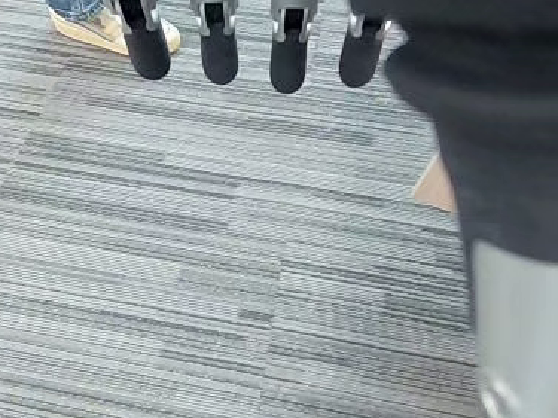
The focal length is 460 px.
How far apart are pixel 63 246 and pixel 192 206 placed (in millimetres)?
182

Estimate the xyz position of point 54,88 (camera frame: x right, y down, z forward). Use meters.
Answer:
(-0.375, -0.201, 0.737)

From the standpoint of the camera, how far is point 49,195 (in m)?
0.644

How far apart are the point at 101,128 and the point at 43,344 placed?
0.327 m

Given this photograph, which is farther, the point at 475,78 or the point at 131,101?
the point at 131,101

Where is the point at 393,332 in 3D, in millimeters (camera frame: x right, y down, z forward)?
(135, 146, 583)

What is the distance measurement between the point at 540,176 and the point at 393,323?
0.553m

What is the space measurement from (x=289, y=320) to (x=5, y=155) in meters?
0.488

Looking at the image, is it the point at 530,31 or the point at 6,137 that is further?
the point at 6,137

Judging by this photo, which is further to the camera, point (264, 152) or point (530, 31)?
point (264, 152)

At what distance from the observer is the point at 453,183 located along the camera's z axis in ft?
0.249

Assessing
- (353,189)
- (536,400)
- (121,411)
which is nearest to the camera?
(536,400)

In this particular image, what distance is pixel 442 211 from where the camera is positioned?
66.4 cm

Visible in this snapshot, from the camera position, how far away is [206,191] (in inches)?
25.95

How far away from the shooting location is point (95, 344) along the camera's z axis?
55.4 cm

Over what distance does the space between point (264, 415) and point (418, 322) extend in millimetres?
214

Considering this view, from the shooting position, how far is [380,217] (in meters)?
0.654

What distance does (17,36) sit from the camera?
789mm

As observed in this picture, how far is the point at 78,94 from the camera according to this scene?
73.5 cm

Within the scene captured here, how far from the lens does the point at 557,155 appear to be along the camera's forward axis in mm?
61

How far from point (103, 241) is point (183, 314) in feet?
0.497

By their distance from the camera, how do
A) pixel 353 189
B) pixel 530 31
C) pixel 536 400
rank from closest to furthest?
pixel 530 31, pixel 536 400, pixel 353 189

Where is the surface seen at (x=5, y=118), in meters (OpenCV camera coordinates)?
(-0.438, -0.145, 0.704)
